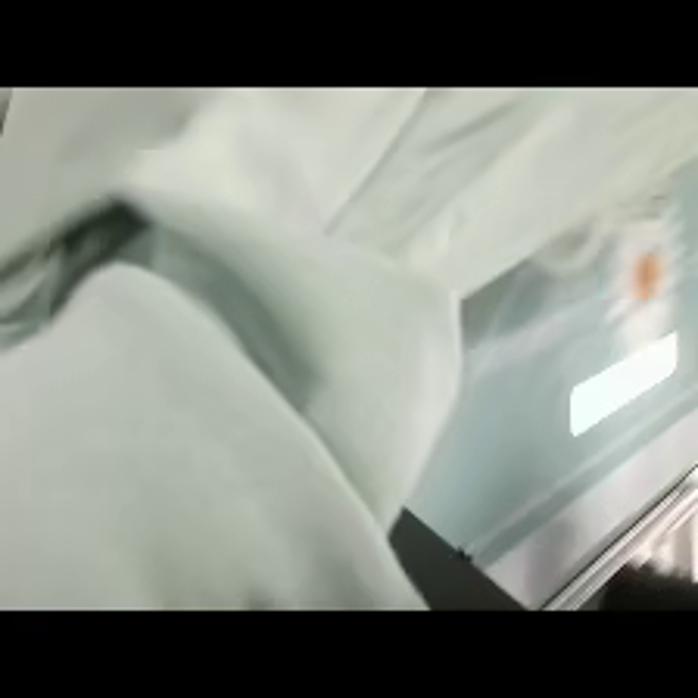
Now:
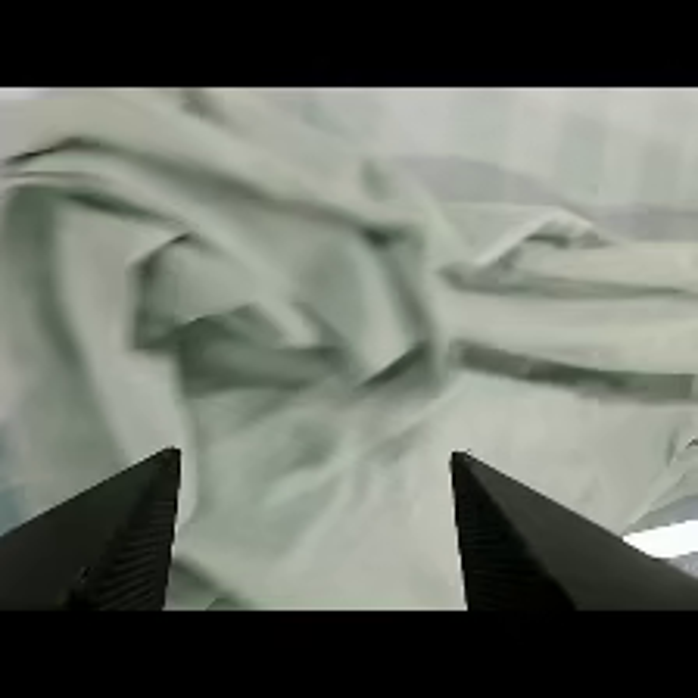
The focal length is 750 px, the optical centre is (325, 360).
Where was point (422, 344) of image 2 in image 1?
out of view
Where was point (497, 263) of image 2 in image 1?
out of view
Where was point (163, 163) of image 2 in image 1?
out of view
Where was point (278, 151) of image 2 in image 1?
out of view
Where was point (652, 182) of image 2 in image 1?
out of view
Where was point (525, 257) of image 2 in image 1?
out of view
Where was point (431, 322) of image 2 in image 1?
out of view
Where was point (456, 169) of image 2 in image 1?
out of view
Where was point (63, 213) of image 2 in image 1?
out of view
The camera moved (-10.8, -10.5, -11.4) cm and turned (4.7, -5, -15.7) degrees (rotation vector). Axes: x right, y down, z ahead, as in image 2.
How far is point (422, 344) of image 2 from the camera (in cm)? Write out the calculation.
Match in image 1: out of view, so can't triangulate
Depth by eye ~ 35.9 cm
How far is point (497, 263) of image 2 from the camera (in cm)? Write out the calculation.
Match in image 1: out of view, so can't triangulate
Depth by eye ~ 38.1 cm
